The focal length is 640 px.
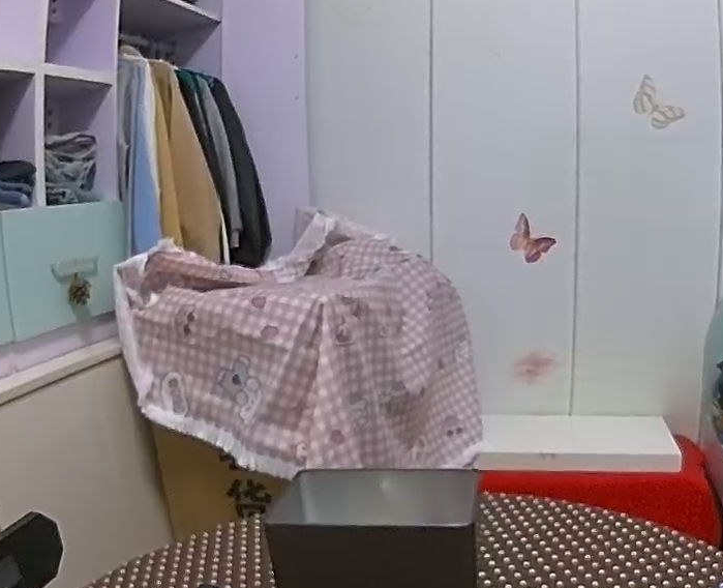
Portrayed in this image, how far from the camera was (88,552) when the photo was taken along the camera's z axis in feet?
3.502

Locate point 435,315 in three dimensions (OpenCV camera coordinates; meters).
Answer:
(0.181, 0.051, 1.553)

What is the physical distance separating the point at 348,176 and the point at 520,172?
49.3 cm

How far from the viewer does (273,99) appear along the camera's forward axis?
1.811m

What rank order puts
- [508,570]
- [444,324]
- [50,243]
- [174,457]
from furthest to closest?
[444,324] → [174,457] → [50,243] → [508,570]

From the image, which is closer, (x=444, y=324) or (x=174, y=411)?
(x=174, y=411)

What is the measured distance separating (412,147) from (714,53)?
89.7 cm

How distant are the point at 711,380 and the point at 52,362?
1630mm

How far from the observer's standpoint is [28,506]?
3.086 feet

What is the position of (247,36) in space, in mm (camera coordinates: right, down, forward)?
(-358, -778, 1800)

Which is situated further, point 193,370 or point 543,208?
point 543,208

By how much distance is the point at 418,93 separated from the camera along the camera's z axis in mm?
1769

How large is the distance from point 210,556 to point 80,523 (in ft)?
2.342

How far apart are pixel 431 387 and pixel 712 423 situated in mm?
770

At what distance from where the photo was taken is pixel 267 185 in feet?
6.049

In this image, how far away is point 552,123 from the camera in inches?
65.80

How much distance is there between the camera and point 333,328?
3.628 ft

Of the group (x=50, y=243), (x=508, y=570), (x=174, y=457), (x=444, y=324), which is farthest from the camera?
(x=444, y=324)

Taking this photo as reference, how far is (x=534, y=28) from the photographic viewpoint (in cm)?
165.0

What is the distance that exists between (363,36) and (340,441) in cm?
124.5

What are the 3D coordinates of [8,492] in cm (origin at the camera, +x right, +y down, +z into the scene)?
(-59.6, 28.7, 90.6)

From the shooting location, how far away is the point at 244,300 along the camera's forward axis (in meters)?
1.169

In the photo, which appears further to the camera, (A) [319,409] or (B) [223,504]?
(B) [223,504]
